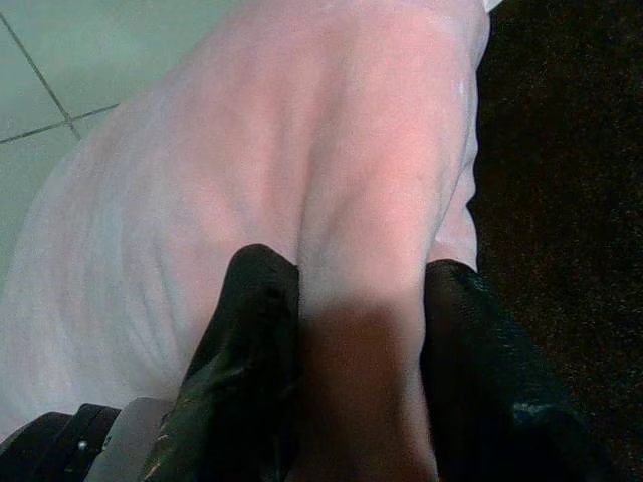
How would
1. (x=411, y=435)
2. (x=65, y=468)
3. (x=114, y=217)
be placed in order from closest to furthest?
1. (x=411, y=435)
2. (x=65, y=468)
3. (x=114, y=217)

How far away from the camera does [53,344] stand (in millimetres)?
236

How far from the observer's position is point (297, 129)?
0.349 feet

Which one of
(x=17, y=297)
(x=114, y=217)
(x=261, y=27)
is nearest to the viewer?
(x=261, y=27)

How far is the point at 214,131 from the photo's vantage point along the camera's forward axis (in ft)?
0.43

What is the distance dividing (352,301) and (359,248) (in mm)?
10

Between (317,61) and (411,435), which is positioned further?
(317,61)

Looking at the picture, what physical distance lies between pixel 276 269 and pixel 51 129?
1.545ft

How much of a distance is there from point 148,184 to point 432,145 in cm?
10.6

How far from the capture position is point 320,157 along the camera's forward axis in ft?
0.31

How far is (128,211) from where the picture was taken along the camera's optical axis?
0.511 feet

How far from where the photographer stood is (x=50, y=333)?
238 mm

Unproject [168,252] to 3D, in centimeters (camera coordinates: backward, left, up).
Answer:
(-12.6, 4.8, -0.5)

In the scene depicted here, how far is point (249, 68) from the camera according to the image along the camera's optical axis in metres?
0.13

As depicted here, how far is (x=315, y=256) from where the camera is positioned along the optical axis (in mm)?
86

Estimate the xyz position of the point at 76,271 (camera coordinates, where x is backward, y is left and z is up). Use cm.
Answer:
(-20.7, 12.5, -1.8)

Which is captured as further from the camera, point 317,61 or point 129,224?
point 129,224

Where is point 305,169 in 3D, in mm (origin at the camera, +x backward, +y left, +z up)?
(-100, 4, 16)

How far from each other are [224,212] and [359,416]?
0.07 metres

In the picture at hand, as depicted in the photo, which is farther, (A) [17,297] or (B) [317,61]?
(A) [17,297]

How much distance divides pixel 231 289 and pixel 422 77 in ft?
0.21

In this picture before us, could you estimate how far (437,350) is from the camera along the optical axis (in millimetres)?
72
